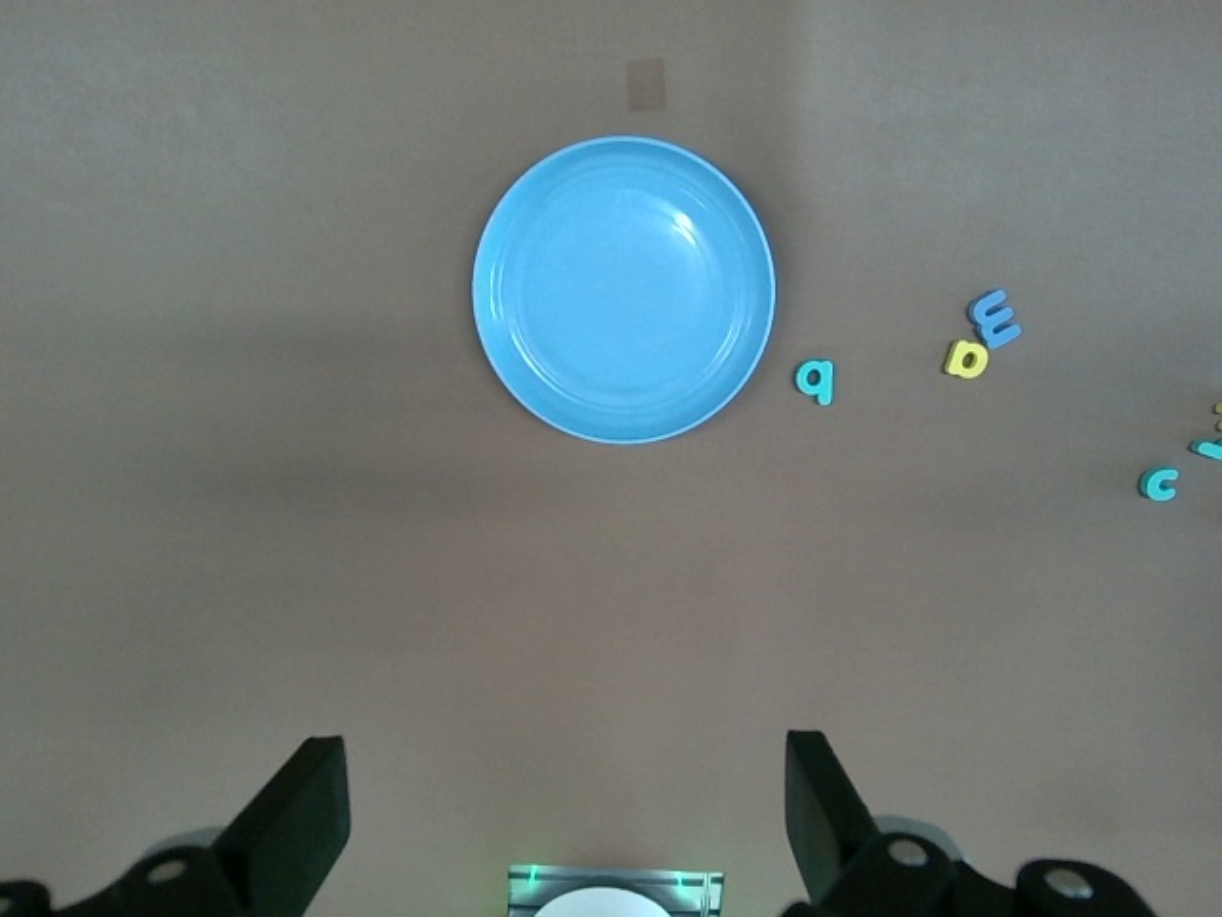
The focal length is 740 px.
Q1. is the blue plate @ column 627, row 291 thinner than 0.3 metres across
A1. yes

